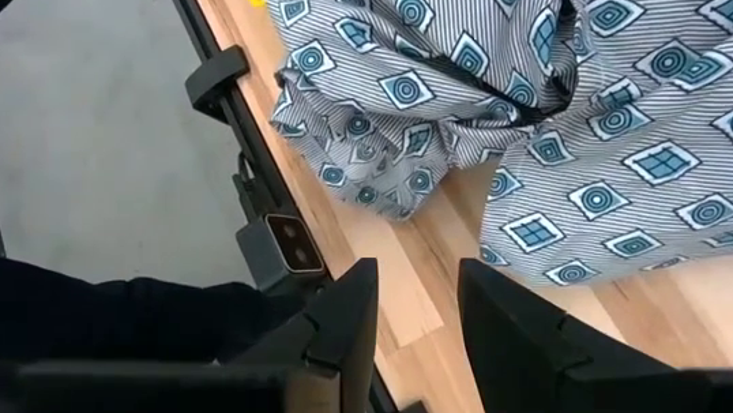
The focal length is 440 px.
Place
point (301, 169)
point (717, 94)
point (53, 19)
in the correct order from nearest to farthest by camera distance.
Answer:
point (717, 94)
point (301, 169)
point (53, 19)

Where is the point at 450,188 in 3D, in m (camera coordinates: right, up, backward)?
(0.055, 0.012, -0.292)

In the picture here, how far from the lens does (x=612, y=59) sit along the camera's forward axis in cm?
16.4

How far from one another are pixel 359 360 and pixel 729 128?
0.540 feet

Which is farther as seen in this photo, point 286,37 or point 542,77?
point 286,37

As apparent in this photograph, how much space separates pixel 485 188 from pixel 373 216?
7.7cm

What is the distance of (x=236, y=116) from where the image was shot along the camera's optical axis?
0.362 meters

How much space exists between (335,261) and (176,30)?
144.7 cm

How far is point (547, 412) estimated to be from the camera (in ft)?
0.205

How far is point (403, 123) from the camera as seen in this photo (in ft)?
0.684

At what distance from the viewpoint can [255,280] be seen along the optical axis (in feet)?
0.906

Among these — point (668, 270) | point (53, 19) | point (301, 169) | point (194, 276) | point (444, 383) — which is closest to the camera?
point (668, 270)

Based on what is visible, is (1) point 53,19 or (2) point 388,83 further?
(1) point 53,19

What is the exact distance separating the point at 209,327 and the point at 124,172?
0.714 m

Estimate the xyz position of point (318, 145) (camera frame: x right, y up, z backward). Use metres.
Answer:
(-0.026, 0.033, -0.243)

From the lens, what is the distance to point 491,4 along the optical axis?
163 millimetres

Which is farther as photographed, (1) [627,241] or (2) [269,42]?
(2) [269,42]

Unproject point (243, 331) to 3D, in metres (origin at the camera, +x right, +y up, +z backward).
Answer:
(-0.310, -0.315, -1.133)

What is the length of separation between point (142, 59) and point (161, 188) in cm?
47.1

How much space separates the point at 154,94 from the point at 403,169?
145.8 cm

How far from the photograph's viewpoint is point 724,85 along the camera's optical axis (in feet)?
0.492

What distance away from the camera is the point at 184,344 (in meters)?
0.961

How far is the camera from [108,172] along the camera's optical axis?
1.484 metres
